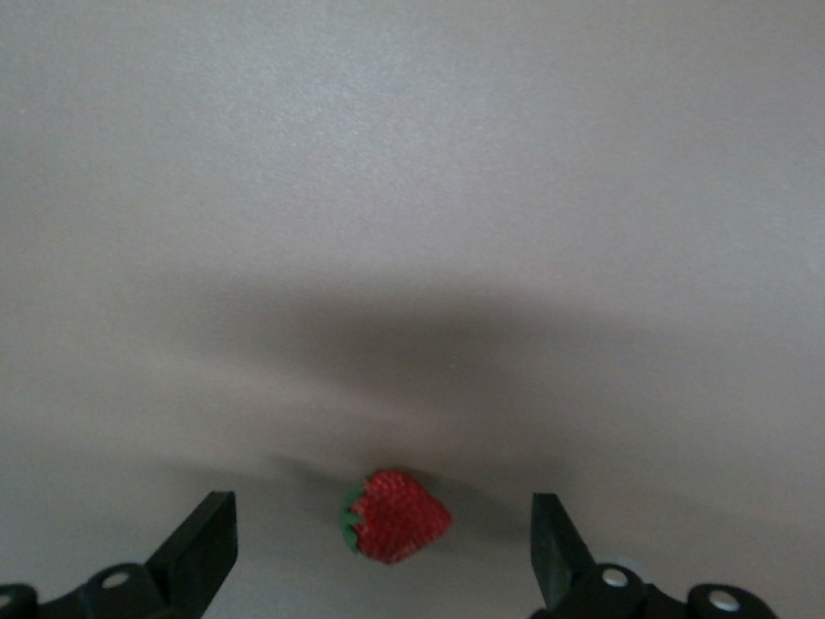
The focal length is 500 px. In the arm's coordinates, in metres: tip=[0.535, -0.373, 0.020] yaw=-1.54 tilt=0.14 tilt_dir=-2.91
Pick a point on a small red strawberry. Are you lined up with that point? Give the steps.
Small red strawberry: at (391, 519)
Going straight down, the gripper lands at: (386, 486)
Offset right in the image ≈ 0.002 m
Offset up in the image ≈ -0.009 m
Image right, in the arm's axes = (cos(yaw), sin(yaw)) = (cos(-1.54), sin(-1.54)) = (0.031, -1.000)
Image up, in the arm's axes = (-sin(yaw), cos(yaw)) = (1.000, 0.031)
Move = offset right × image right + offset up × image up = 0.002 × (0.031, -1.000) + (-0.009) × (1.000, 0.031) = (-0.009, -0.002) m
Goal = tip + move = (0.535, -0.373) + (-0.009, -0.002) = (0.526, -0.375) m
Length of the move = √((-0.009)² + (-0.002)²) = 0.009 m
Lined up (within 0.02 m)? 0.009 < 0.02, so yes
